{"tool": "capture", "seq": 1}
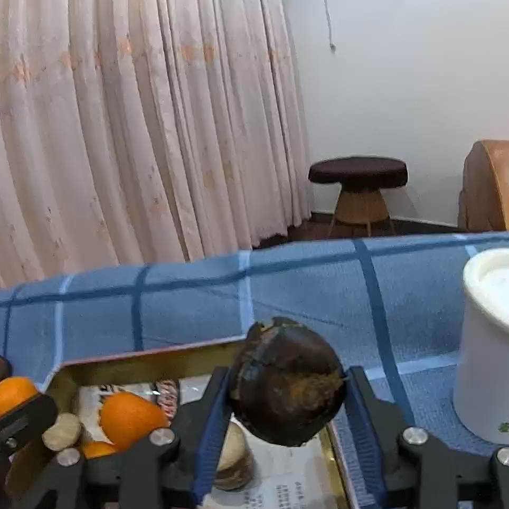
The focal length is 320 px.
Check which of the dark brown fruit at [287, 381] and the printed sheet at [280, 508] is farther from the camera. The printed sheet is farther.
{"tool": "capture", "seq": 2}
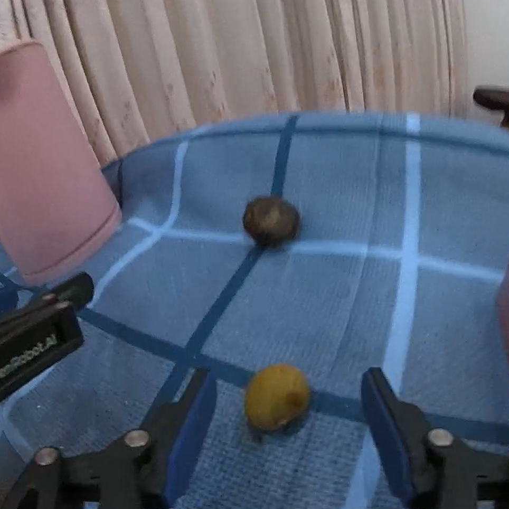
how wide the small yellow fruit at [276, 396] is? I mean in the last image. About 1 inch, judging by the image.
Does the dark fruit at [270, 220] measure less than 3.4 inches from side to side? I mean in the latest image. yes
